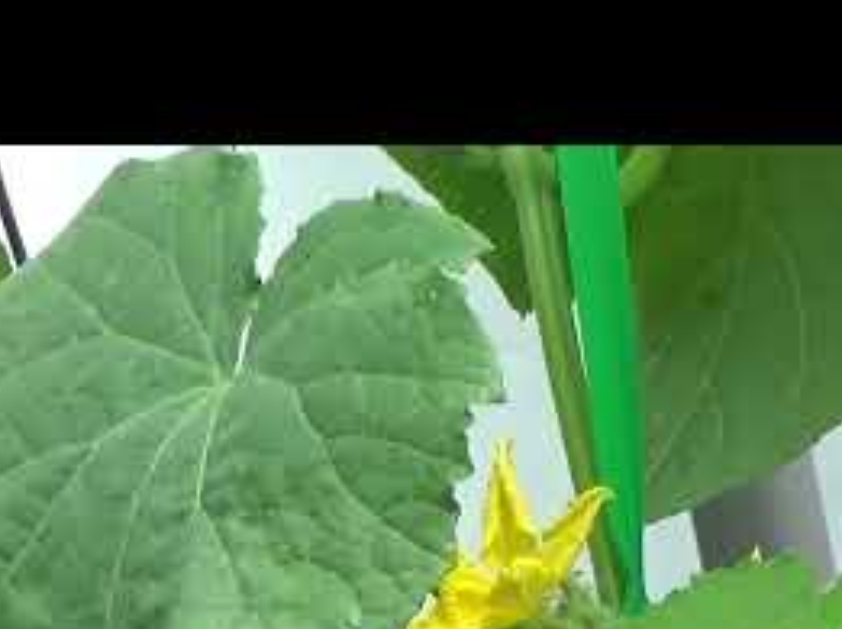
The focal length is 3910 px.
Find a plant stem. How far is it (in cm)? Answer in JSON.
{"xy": [559, 337], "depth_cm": 112.4}
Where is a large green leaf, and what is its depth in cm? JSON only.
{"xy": [769, 288], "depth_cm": 128.8}
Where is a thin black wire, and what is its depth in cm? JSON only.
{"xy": [4, 204], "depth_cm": 134.8}
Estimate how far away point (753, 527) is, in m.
1.464
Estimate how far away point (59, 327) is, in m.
1.054
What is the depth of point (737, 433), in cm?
127.7
